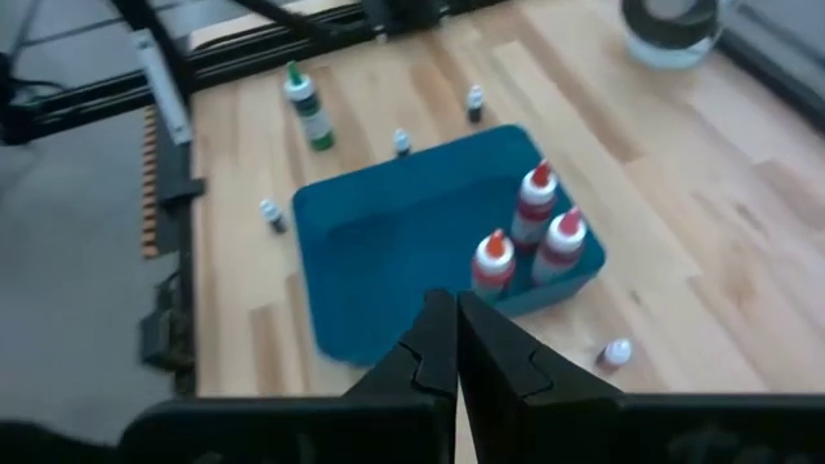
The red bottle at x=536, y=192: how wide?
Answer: 2.9 cm
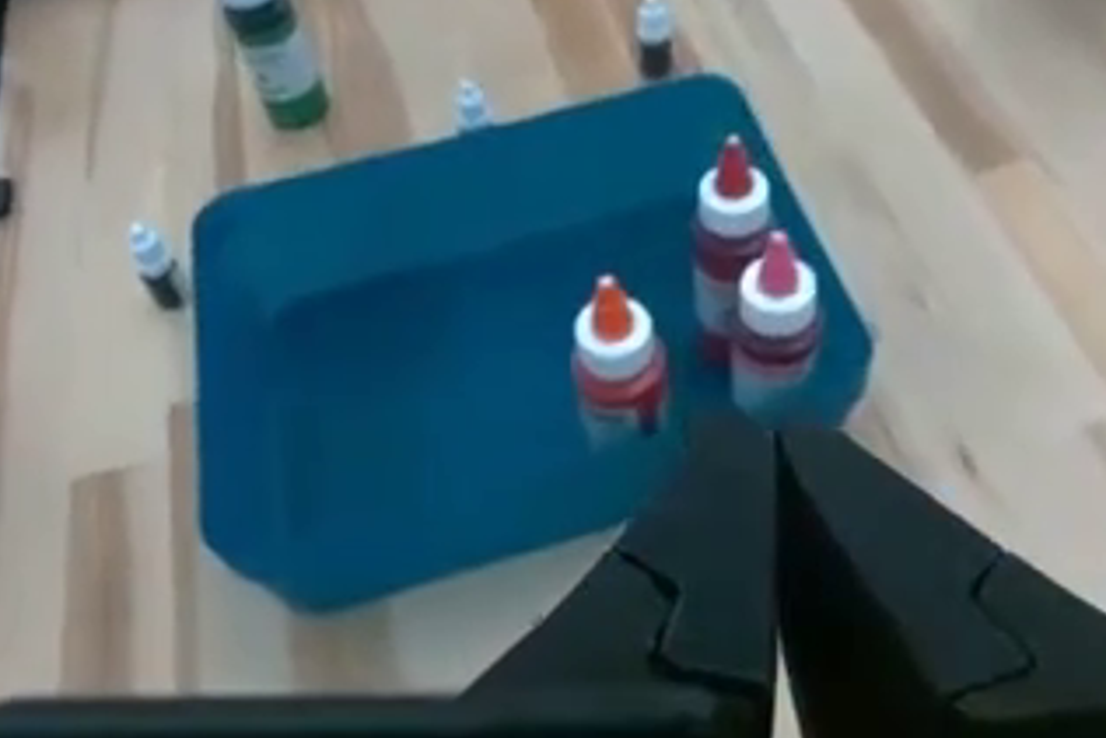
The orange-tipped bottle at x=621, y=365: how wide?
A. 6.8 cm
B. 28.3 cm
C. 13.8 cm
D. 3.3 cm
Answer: D.
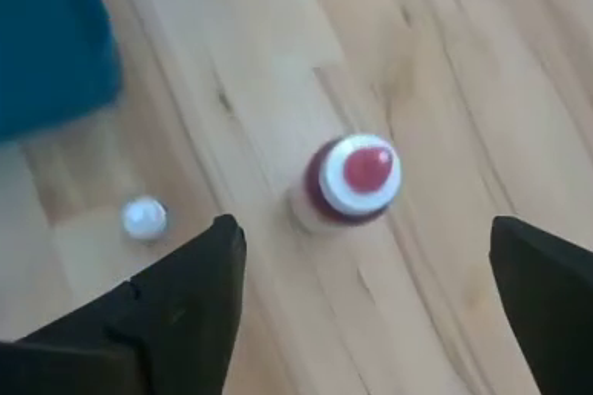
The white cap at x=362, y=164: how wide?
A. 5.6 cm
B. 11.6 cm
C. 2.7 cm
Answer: C.
